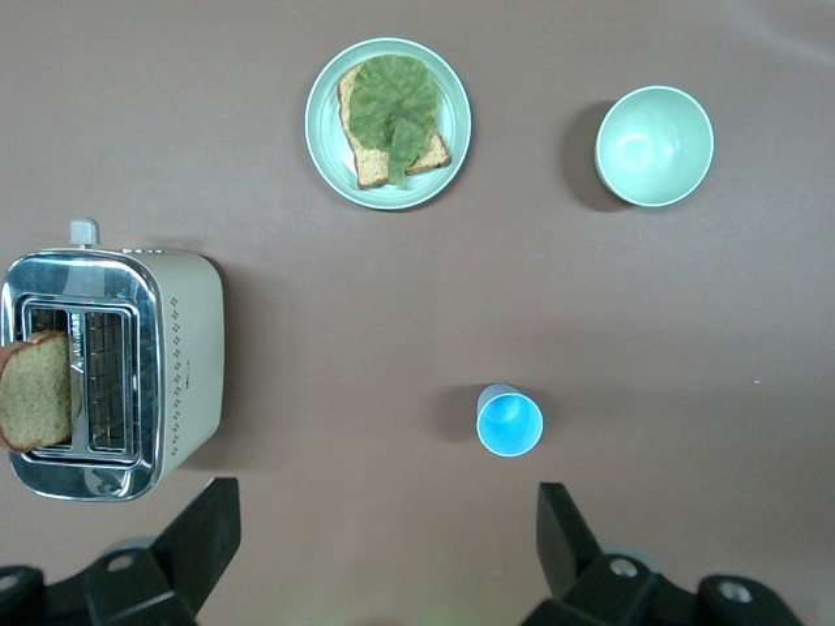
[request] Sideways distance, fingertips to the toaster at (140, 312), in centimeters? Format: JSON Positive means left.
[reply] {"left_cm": 26}
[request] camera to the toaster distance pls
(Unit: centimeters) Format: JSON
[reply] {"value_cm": 48}
